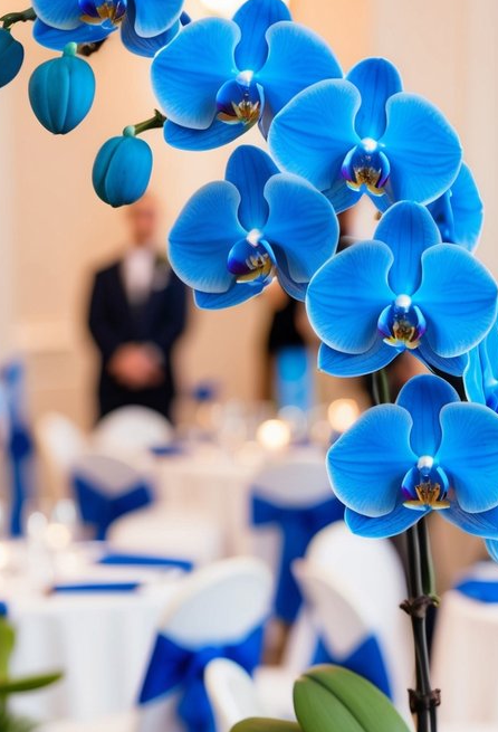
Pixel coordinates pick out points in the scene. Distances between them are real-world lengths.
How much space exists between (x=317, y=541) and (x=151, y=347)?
4980 mm

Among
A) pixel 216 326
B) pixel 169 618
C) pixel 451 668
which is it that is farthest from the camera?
pixel 216 326

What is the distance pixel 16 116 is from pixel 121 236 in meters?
1.03

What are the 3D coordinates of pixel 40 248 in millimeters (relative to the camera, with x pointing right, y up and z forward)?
(-1354, 761, 11452)

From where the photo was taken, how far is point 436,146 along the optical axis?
143 centimetres

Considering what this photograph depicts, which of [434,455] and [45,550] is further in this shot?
[45,550]

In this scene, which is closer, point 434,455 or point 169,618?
point 434,455

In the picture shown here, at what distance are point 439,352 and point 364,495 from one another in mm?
131

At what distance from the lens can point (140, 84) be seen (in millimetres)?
11316

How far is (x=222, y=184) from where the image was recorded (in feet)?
4.83

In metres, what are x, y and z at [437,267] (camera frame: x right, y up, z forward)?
(0.15, 0.08, 1.40)

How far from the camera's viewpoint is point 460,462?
1392 millimetres

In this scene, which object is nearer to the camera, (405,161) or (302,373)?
(405,161)

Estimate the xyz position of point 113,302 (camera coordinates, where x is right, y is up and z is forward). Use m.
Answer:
(-0.74, 0.35, 9.65)

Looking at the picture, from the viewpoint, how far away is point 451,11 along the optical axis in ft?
32.1

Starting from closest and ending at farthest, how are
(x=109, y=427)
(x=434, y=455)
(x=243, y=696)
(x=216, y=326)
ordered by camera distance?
(x=434, y=455), (x=243, y=696), (x=109, y=427), (x=216, y=326)

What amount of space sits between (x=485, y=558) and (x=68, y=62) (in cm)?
706

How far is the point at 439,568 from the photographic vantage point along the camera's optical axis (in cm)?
911

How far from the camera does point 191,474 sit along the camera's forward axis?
7.58m

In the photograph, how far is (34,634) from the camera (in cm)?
446

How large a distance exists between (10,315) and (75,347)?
2.83ft

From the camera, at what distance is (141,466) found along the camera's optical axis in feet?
25.7

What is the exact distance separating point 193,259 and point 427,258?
0.21 m
